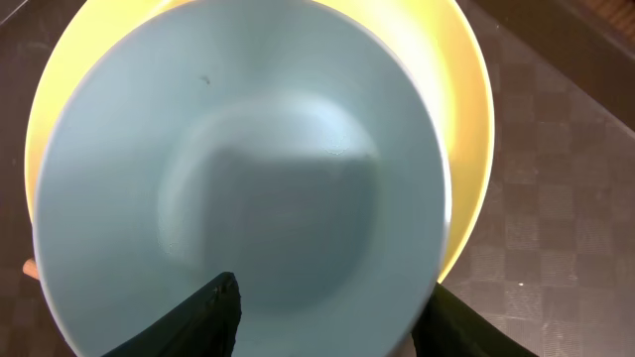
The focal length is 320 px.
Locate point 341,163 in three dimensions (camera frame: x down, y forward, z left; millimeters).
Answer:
(-7, 134, -9)

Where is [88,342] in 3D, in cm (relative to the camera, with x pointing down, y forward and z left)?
(4.9, 9.6, 7.0)

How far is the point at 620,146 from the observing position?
4.83 inches

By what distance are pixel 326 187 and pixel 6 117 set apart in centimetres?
17.6

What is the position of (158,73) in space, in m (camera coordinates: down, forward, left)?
(-0.038, 0.115, 0.058)

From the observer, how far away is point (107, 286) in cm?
11.1

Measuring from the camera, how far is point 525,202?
0.125m

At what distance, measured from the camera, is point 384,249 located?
0.115 m

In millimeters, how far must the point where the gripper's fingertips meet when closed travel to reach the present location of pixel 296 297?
40

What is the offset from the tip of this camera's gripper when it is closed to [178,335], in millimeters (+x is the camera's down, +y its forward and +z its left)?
(-3, -32, 27)

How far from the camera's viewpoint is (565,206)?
0.402ft

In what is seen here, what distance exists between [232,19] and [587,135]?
0.140 m

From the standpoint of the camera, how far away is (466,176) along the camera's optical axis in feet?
0.359

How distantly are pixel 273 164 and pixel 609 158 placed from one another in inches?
5.22

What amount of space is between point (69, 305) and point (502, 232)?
0.152 metres

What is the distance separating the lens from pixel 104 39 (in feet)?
0.467

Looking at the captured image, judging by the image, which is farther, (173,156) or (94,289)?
(173,156)

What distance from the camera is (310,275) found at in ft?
0.434

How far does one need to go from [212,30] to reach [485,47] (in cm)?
11.1

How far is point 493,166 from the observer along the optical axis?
0.423 ft

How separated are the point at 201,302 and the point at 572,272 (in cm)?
13.0

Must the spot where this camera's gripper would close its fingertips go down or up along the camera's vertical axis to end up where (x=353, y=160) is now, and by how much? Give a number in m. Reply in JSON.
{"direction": "up", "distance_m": 0.041}

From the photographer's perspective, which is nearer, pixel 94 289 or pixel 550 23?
pixel 94 289

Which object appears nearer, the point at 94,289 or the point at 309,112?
the point at 94,289

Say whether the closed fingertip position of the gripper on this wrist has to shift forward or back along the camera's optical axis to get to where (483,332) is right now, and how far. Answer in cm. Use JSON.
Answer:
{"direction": "back", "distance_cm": 3.5}
